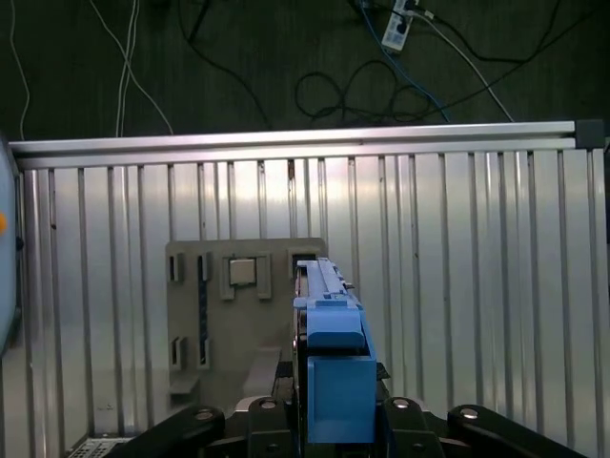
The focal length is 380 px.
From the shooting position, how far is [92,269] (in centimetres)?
49.9

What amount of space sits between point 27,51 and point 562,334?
1.772 m

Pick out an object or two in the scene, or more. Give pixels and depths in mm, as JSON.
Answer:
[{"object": "grey holder", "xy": [217, 316], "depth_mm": 491}, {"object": "slatted table", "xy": [457, 287], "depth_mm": 500}, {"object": "disk", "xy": [331, 329], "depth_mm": 116}]

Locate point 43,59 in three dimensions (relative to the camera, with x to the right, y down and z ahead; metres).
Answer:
(-0.934, -0.625, 1.346)

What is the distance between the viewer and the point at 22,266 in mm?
499

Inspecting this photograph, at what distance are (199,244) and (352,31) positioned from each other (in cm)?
115.8

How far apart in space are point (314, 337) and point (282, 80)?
1.351m

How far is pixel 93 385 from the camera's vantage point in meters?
0.498

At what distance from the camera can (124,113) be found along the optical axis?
4.408 feet

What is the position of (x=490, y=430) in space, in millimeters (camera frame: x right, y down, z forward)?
(52, 54, 103)

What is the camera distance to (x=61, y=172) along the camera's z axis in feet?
1.635

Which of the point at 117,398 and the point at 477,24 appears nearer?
the point at 117,398

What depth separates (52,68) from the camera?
4.416ft

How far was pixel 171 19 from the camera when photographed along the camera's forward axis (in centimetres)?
133.8

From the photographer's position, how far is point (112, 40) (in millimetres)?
1342

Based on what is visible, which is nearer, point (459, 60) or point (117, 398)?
point (117, 398)

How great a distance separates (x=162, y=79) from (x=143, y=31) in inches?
7.31

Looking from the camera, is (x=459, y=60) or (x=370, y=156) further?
(x=459, y=60)
